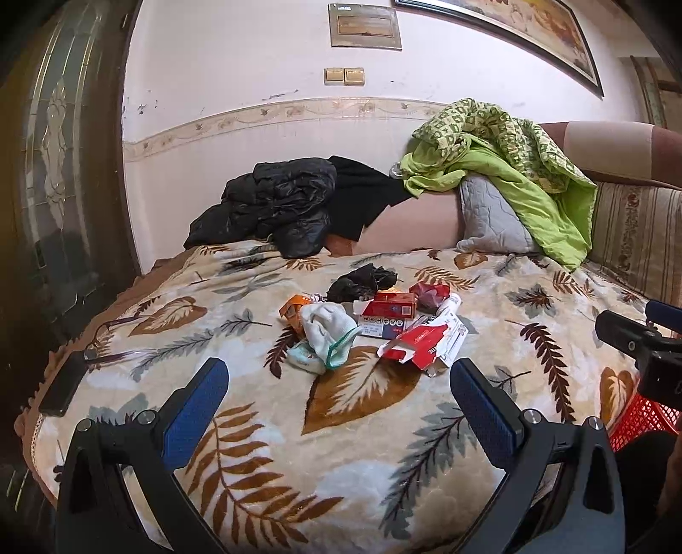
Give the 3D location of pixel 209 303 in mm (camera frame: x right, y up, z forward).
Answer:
(-241, -32, 446)

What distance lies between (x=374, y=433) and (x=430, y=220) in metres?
0.720

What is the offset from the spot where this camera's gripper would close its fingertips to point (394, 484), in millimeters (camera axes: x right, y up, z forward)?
(43, -121, 30)

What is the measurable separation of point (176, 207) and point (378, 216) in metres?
0.795

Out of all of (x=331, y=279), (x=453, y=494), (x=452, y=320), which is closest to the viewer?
(x=453, y=494)

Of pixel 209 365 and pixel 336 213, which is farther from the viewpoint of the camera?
pixel 336 213

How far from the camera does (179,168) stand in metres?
0.836

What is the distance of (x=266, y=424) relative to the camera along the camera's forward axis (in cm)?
21.8

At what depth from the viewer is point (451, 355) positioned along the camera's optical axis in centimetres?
28.9

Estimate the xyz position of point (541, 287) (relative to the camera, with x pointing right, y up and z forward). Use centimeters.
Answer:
(44.2, -0.2, 45.5)

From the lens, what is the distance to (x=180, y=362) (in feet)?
0.947

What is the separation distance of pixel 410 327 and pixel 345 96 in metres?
0.958

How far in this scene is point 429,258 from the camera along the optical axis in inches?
26.61

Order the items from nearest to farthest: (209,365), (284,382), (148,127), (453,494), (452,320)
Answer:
1. (209,365)
2. (453,494)
3. (284,382)
4. (452,320)
5. (148,127)

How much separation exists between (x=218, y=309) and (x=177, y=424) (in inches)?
15.72

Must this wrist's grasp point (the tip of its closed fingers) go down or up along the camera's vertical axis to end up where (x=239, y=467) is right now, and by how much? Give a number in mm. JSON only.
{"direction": "down", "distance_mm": 118}

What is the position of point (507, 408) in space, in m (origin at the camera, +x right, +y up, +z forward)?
(0.055, -0.040, 0.067)

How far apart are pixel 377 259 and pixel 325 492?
0.582 m

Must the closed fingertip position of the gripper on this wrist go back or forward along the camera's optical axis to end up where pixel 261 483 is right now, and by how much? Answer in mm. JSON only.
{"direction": "forward", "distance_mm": 30}

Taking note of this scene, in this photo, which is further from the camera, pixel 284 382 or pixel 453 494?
pixel 284 382

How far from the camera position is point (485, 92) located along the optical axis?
876 mm

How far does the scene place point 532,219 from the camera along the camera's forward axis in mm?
644

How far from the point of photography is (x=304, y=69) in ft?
2.544

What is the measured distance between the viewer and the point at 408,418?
219 millimetres

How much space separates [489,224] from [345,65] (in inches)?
32.79

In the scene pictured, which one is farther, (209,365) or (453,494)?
(453,494)

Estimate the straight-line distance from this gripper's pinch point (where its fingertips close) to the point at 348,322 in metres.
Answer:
0.160
